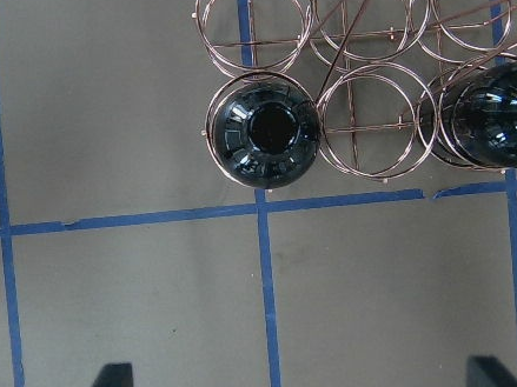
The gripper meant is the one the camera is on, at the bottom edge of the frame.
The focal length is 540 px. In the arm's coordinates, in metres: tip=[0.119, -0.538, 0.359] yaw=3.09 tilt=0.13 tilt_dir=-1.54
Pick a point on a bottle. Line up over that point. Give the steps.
Bottle: pixel (510, 117)
Where the gripper would land: (274, 246)
Offset right in the picture ≈ 0.147 m
Offset up in the picture ≈ 0.097 m
Picture right, in the arm's axes = (cos(yaw), sin(yaw)) = (cos(3.09), sin(3.09)) = (-0.999, 0.052)
Picture up, in the arm's axes = (-sin(yaw), cos(yaw)) = (-0.052, -0.999)
Move = offset right × picture right + offset up × picture up = 0.147 × (-0.999, 0.052) + 0.097 × (-0.052, -0.999) = (-0.152, -0.089) m
Goal = tip + move = (0.119, -0.538) + (-0.152, -0.089) = (-0.033, -0.627) m
Length of the move = √((-0.152)² + (-0.089)²) = 0.176 m
Lined up before the move (within 0.02 m)? 0.176 ≥ 0.02, so no
